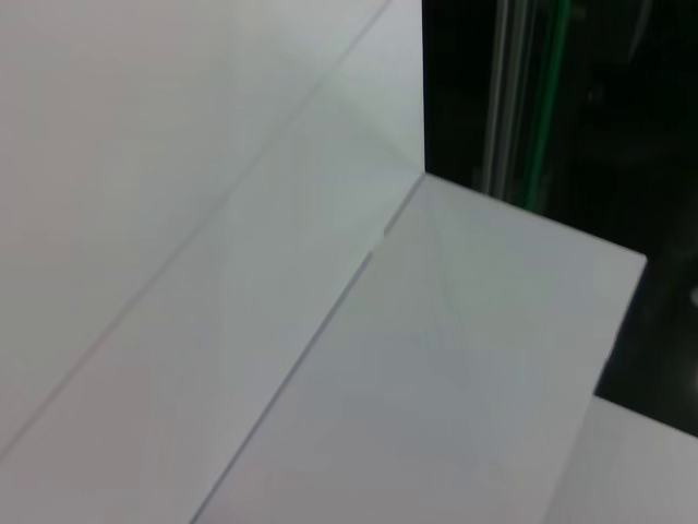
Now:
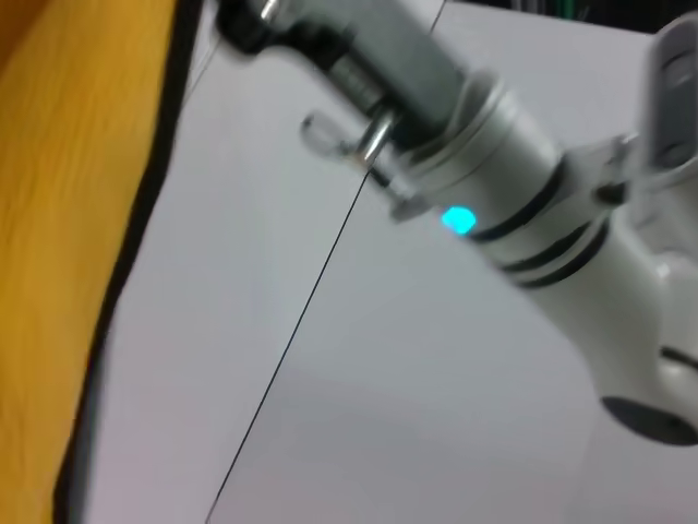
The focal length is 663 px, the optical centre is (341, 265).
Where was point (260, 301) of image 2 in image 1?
[195, 449]
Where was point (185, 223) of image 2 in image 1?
[139, 374]
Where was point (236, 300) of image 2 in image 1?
[171, 448]
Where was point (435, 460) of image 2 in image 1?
out of view
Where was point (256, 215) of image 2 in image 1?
[209, 365]
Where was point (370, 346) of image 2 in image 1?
[297, 506]
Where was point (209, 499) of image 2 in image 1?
out of view
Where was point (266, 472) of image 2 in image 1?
out of view
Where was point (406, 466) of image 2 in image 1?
out of view
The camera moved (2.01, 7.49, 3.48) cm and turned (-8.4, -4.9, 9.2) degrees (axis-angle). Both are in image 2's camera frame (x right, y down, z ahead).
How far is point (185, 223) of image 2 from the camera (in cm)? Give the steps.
Match in image 1: (139, 374)
Lens distortion: small
Corrected for the turn = (139, 374) rotated by (8.4, 4.9, -9.2) degrees = (214, 300)
Shift in y = 300 - 223 = 77 px
Pixels from centre = 300 - 265 = 35 px
Depth = (focal length × move down - pixels from centre × move ahead) / shift = (663 × 7.49 - 35 × 3.48) / 77 = (4965.87 - 121.8) / 77 = 4844.07 / 77 = 62.9 cm
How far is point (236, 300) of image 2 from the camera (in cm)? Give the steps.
Match in image 1: (171, 448)
Lens distortion: small
Corrected for the turn = (171, 448) rotated by (8.4, 4.9, -9.2) degrees = (257, 364)
Shift in y = 364 - 300 = 64 px
Pixels from centre = 364 - 265 = 99 px
Depth = (focal length × move down - pixels from centre × move ahead) / shift = (663 × 7.49 - 99 × 3.48) / 64 = (4965.87 - 344.52) / 64 = 4621.35 / 64 = 72.2 cm
